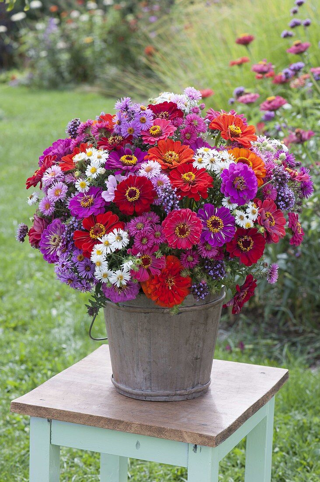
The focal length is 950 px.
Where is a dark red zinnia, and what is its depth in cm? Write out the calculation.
Pixel: (95, 230)
Opposite edges: (76, 246), (116, 214)
Size in pixels = sqrt((116 - 76)^2 + (246 - 214)^2) = 51 px
Physical size: about 8.5 cm
Depth = focal length * physical size / size in pixels = 950 * 8.5 / 51 = 158.3 cm
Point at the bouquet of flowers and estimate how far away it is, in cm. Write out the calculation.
Pixel: (163, 202)
Opposite edges: (19, 226), (310, 193)
Size in pixels = sqrt((310 - 19)^2 + (226 - 193)^2) = 293 px
Physical size: about 50.0 cm
Depth = focal length * physical size / size in pixels = 950 * 50.0 / 293 = 162.1 cm
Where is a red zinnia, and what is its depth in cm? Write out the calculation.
Pixel: (168, 284)
Opposite edges: (154, 303), (182, 265)
Size in pixels = sqrt((182 - 154)^2 + (303 - 265)^2) = 47 px
Physical size: about 7.7 cm
Depth = focal length * physical size / size in pixels = 950 * 7.7 / 47 = 155.6 cm
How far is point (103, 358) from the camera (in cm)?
195.1
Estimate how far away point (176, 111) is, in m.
1.709
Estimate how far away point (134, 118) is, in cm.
165.3
